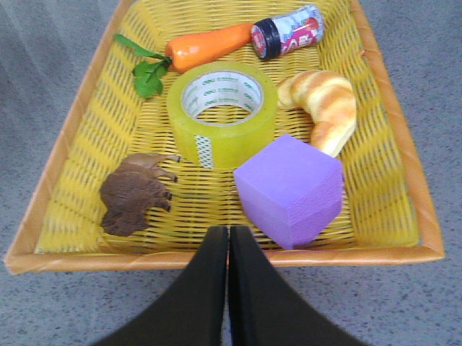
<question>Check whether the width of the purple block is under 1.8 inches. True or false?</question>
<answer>false</answer>
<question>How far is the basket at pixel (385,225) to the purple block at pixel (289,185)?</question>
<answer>The distance is about 3.2 inches.</answer>
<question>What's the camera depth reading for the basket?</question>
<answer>The depth is 10.6 inches.</answer>
